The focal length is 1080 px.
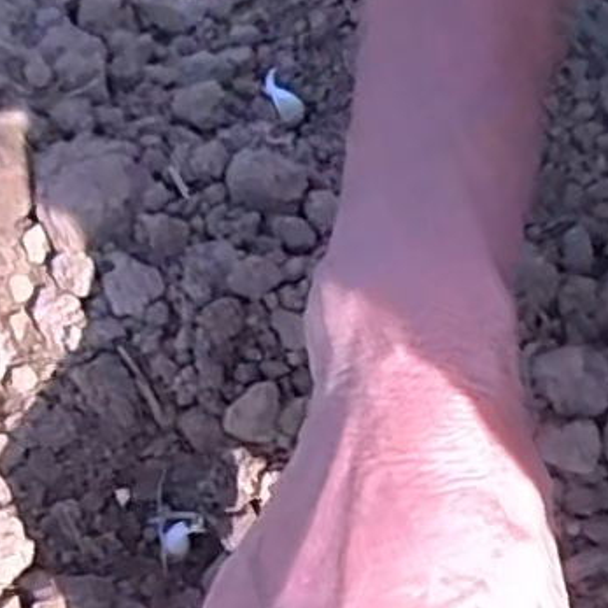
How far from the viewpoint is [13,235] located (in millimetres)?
427

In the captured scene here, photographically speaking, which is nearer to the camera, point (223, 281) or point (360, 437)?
point (360, 437)

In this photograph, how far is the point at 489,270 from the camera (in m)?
0.242

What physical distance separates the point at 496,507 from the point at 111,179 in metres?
0.243

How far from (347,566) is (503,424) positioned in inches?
1.82

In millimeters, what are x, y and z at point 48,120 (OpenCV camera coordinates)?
(-109, -78, 463)

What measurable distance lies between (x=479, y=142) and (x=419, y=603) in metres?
0.101

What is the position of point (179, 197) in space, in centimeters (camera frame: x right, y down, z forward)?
(-5.1, -4.3, 44.4)

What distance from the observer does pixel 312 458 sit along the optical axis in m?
0.249

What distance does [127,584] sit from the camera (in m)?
0.386

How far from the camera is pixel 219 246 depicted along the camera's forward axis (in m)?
0.411

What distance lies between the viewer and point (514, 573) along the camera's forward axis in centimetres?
22.3

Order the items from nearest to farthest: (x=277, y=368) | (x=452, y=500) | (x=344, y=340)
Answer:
(x=452, y=500)
(x=344, y=340)
(x=277, y=368)

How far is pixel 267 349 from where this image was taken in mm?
400

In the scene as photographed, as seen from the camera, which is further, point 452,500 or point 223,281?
point 223,281

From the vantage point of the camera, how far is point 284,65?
509 mm

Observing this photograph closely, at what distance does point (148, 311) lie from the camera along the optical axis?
40.2 cm

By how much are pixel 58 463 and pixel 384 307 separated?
7.99 inches

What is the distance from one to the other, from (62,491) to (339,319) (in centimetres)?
19.3

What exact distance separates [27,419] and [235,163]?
130 mm

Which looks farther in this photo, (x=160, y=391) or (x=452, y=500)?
(x=160, y=391)

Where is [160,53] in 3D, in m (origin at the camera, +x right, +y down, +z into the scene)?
(-0.068, -0.117, 0.514)

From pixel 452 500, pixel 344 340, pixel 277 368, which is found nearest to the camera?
pixel 452 500
